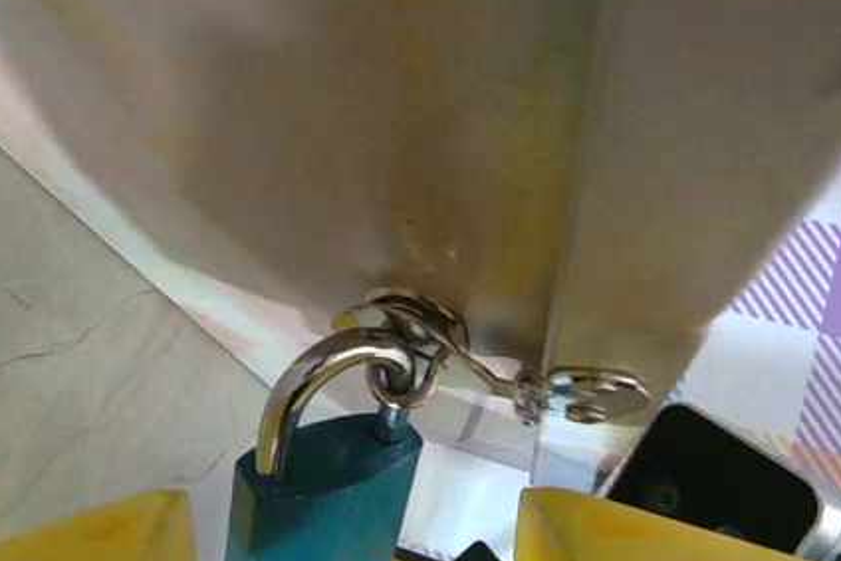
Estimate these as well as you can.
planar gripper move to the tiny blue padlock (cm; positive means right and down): [-0.5, -0.2]
